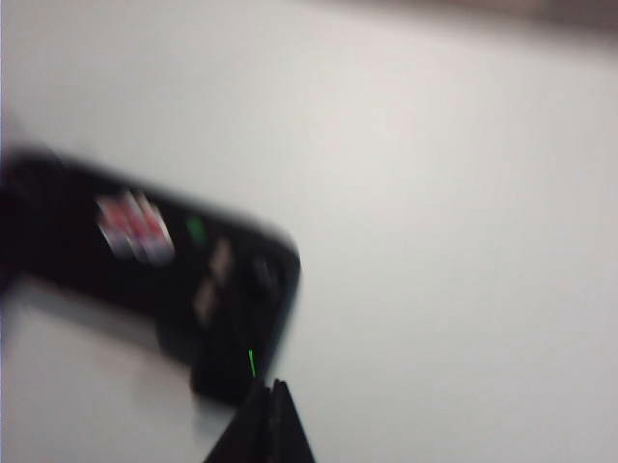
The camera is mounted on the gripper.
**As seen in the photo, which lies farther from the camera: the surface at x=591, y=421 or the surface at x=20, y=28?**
The surface at x=20, y=28.

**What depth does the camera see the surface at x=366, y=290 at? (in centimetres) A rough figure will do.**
About 29 cm.

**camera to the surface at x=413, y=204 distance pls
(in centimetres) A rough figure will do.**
About 30 cm.

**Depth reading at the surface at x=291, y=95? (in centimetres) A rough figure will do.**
About 32 cm.

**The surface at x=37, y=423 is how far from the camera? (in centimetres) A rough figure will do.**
About 29 cm.

